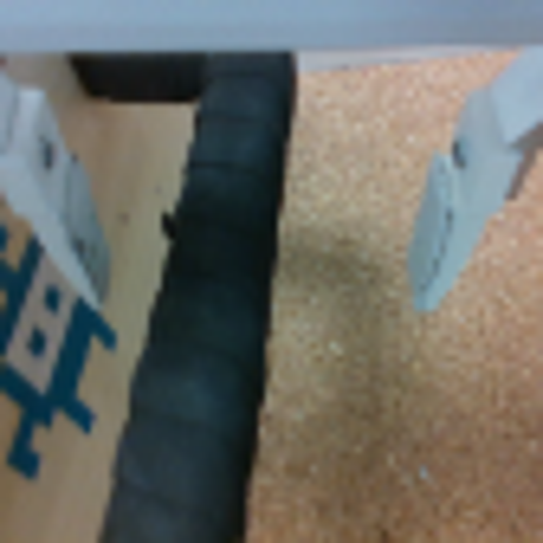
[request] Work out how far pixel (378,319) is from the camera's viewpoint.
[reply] 31 cm
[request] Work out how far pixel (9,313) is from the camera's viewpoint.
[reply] 19 cm
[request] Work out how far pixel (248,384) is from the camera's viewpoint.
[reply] 15 cm
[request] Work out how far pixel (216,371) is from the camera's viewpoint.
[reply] 14 cm
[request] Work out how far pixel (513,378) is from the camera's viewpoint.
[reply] 28 cm
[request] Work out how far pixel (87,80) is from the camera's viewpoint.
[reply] 23 cm
